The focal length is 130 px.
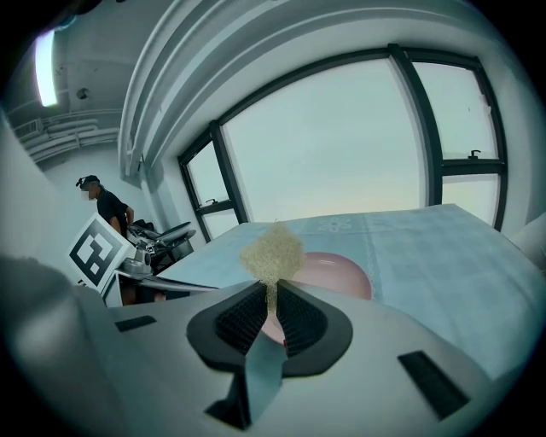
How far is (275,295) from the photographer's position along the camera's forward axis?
10.0 centimetres

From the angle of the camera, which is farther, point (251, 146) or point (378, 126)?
point (251, 146)

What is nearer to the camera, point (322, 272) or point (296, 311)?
point (296, 311)

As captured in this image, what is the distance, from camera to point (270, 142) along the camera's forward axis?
1.013m

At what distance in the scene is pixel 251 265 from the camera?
0.103 metres

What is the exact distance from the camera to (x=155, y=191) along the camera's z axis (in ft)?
6.048

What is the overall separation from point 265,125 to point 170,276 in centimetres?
125.1

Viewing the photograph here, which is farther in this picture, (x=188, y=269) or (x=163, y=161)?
(x=163, y=161)

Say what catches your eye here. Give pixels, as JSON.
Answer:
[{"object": "beige sponge", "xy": [271, 253]}]

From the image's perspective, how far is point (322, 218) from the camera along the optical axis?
66.7 centimetres

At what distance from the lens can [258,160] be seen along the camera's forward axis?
1133mm

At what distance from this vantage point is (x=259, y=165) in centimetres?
114.8

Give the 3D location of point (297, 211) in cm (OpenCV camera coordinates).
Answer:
(22.0, -5.6, 112.7)

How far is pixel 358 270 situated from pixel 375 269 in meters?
0.065

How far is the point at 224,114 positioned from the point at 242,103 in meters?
0.237

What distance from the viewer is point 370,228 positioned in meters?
0.426

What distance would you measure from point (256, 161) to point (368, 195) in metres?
0.992

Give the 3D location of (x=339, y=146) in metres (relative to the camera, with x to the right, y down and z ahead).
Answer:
(0.467, -0.500, 0.776)
